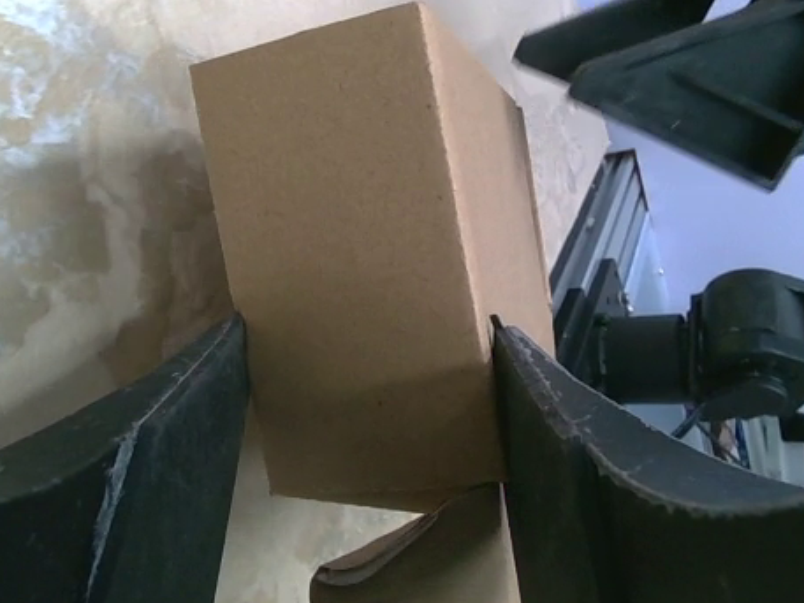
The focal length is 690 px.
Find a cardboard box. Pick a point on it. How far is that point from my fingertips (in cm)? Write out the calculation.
Where the fingertips would meet: at (371, 337), depth ≈ 14.8 cm
Cardboard box: at (368, 160), depth ≈ 12.9 cm
Ahead = object depth − fingertip depth = 12.9 − 14.8 = -1.9 cm
Right of the fingertips ≈ 0.1 cm
Down from the fingertips ≈ -3.6 cm
Total distance = √(ahead² + right² + down²) = √((-1.9)² + 0.1² + (-3.6)²) = 4.1 cm
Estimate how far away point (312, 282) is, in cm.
13.3
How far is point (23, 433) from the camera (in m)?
0.148
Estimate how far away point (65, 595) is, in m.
0.066
